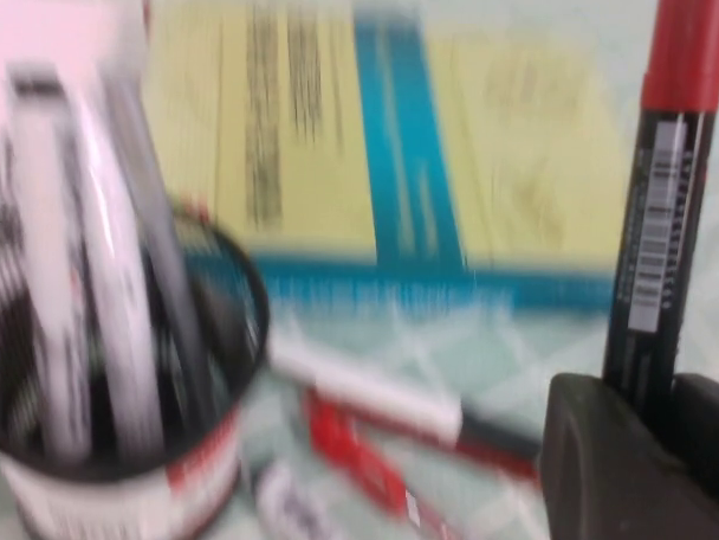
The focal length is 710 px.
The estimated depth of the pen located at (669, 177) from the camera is 10.2 cm.
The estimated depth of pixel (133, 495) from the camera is 20.7 cm.
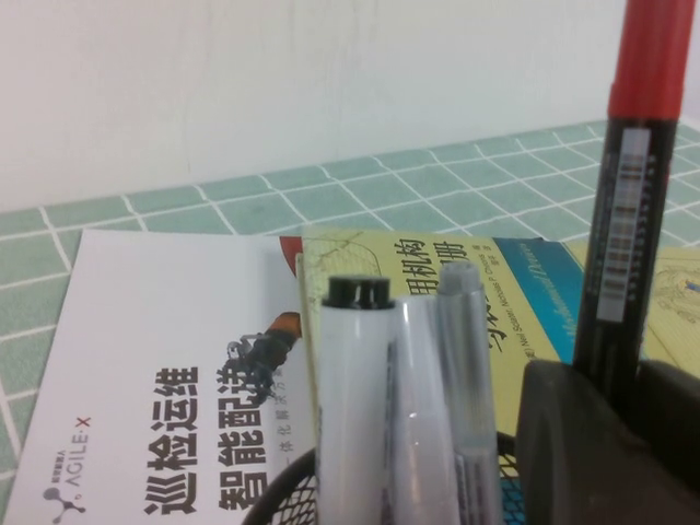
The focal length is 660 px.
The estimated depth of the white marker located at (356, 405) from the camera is 12.7 cm.
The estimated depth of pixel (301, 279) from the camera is 33.9 cm.
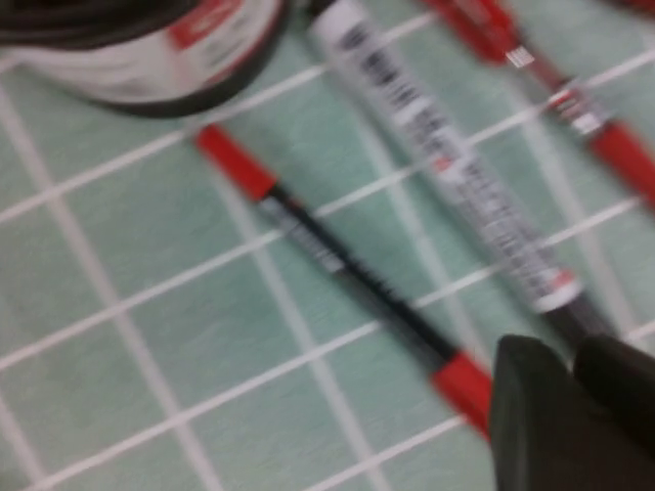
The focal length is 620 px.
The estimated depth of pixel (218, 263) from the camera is 19.4 cm.
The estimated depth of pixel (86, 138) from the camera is 18.7 cm.
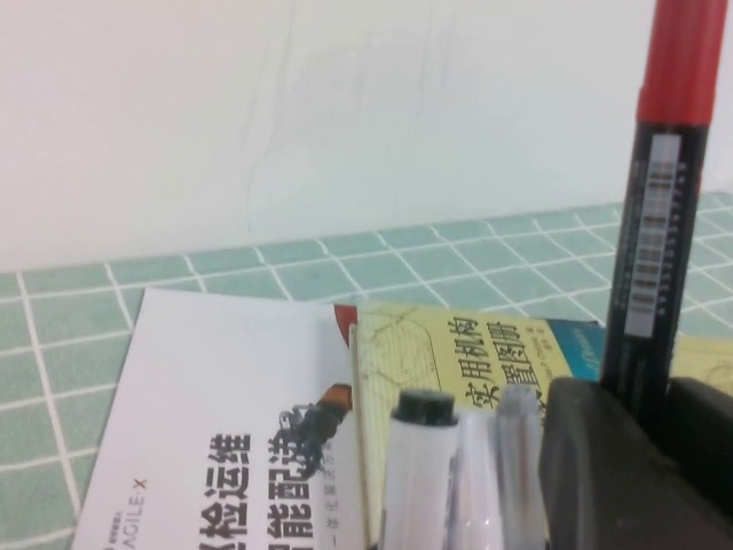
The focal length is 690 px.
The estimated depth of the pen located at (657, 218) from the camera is 10.3 cm.
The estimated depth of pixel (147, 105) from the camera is 37.2 cm.
